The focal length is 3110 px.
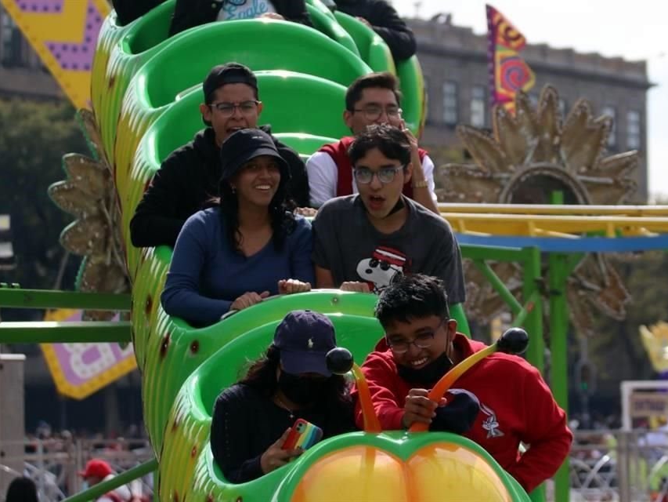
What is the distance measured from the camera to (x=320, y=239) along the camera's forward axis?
1129 centimetres

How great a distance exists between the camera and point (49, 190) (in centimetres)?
2479

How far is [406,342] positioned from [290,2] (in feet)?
29.5

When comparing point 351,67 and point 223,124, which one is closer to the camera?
point 223,124

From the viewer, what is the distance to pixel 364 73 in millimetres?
16265

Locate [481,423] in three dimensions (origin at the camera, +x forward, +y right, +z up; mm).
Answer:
(8518, 403, -473)

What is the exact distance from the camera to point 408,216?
11096mm

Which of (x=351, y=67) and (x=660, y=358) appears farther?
(x=660, y=358)

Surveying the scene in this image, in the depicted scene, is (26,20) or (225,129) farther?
(26,20)

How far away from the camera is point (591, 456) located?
4758 centimetres

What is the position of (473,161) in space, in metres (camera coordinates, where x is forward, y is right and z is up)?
(27.07, 1.21, 0.78)

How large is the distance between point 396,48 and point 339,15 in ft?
3.34

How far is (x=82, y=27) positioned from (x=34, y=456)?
4.72 meters

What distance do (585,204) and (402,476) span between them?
60.7 ft

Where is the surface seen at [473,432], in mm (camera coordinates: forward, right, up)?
(8489, 380, -495)

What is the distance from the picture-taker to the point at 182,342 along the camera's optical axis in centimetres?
1110

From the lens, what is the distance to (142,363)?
13.0 metres

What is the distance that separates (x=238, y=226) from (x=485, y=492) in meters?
3.99

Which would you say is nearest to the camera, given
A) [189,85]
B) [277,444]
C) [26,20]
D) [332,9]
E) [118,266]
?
[277,444]

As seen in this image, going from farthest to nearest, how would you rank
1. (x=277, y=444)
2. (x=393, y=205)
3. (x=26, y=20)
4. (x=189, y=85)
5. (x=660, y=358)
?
(x=660, y=358)
(x=26, y=20)
(x=189, y=85)
(x=393, y=205)
(x=277, y=444)

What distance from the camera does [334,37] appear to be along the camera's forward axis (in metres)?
18.0

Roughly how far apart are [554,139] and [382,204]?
52.0 ft

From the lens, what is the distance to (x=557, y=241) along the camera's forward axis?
2117cm
